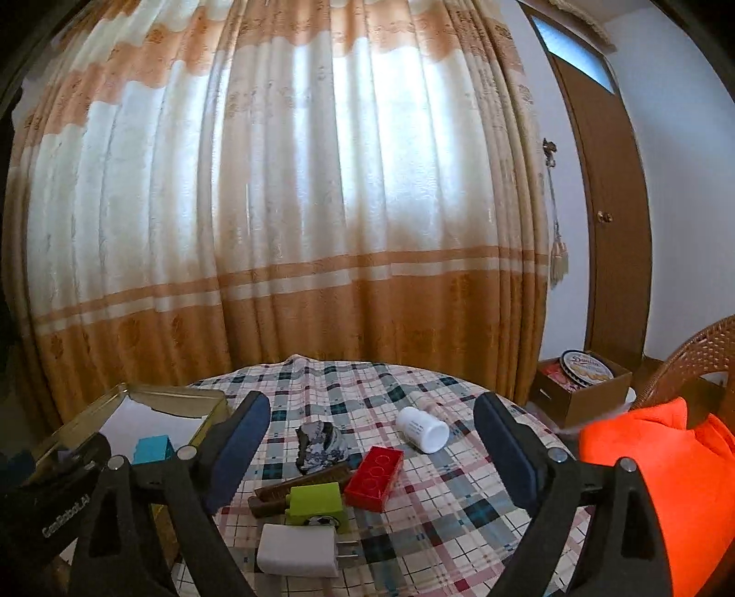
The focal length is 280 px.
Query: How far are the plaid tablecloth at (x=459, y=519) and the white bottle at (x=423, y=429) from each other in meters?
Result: About 0.097 metres apart.
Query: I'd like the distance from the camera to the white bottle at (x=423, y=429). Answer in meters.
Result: Depth: 0.250 metres.
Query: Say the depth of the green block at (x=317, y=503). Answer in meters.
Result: It's roughly 0.169 metres from the lens.
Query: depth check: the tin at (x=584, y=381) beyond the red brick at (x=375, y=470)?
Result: Yep.
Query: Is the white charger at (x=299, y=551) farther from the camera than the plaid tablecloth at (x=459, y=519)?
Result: Nope.
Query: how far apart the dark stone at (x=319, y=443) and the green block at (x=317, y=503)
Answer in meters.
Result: It's about 0.073 metres.
